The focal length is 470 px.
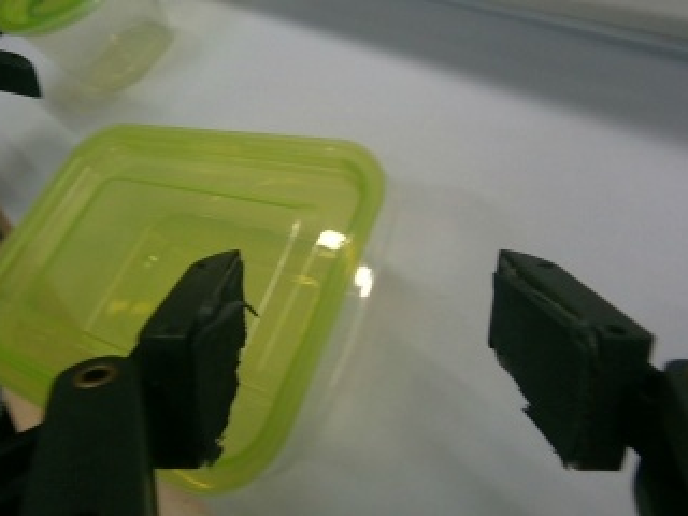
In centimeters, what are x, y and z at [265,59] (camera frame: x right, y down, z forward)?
(-4.7, -12.0, 28.0)

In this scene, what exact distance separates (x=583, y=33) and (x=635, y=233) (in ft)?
0.340

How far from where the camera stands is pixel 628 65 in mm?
196

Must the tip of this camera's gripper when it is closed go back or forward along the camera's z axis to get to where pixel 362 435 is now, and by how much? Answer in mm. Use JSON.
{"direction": "forward", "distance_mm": 47}

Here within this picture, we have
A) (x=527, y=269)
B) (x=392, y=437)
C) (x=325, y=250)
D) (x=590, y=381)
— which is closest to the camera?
(x=590, y=381)

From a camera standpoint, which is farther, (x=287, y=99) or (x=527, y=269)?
(x=287, y=99)

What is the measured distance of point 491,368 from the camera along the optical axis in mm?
157

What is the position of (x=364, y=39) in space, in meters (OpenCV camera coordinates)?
(0.011, -0.121, 0.259)

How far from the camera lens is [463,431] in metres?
0.151

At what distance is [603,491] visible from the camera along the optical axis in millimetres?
133

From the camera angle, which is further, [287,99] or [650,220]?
[287,99]

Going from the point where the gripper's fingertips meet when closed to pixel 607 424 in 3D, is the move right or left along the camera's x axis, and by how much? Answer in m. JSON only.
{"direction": "right", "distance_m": 0.035}

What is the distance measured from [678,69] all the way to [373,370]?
0.552 ft

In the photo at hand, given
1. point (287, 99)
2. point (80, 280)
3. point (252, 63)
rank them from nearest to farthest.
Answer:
point (80, 280), point (287, 99), point (252, 63)

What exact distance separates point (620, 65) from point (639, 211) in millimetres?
72

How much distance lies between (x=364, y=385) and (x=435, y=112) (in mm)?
128

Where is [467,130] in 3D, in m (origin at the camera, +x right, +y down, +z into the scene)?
(0.054, -0.056, 0.207)

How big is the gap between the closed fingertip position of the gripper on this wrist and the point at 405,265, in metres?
0.075

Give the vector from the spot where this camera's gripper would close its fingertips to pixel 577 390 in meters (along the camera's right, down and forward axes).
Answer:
(0.031, 0.014, -0.040)

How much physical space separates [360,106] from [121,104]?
0.172 metres

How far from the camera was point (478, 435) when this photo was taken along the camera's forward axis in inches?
5.86

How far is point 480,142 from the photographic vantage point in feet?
0.662

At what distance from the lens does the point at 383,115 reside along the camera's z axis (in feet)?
0.745

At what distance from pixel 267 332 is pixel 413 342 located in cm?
6.0

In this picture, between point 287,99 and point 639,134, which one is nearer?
point 639,134

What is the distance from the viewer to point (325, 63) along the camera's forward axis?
0.260 m

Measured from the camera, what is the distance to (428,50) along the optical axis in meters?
0.239
